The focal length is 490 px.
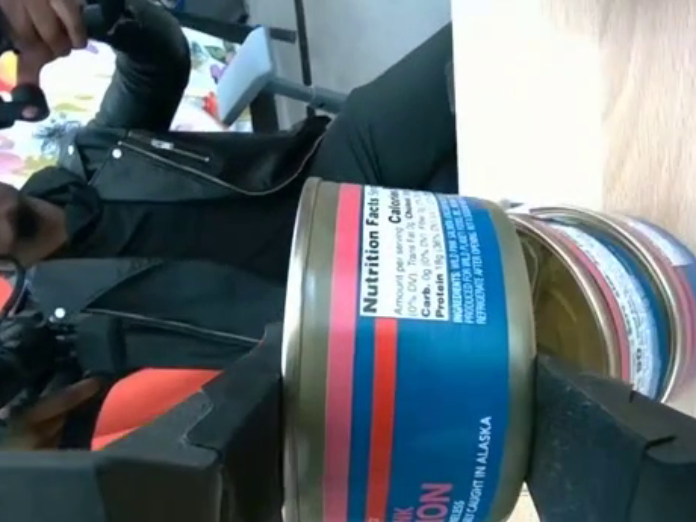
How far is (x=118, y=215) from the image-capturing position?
0.630 m

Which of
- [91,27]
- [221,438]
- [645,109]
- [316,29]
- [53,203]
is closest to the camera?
[221,438]

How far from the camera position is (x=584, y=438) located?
2.77 inches

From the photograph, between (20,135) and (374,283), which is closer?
(374,283)

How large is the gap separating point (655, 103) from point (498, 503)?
0.158 meters

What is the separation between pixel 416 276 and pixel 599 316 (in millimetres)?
56

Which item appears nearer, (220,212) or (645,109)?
(645,109)

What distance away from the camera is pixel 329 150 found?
0.642 m

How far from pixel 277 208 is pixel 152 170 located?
166 mm

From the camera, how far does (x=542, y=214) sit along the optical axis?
0.146 meters

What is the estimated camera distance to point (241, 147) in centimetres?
65.6

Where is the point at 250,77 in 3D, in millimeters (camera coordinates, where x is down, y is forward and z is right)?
(-277, 744, -147)

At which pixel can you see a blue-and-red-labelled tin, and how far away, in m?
(409,368), 0.083 m

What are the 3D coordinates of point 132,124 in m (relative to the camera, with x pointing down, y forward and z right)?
(-0.178, 0.645, -0.283)

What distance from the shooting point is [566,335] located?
0.384 feet

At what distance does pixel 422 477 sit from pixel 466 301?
32 millimetres

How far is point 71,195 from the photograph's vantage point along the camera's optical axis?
2.048 feet

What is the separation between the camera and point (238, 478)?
0.230ft
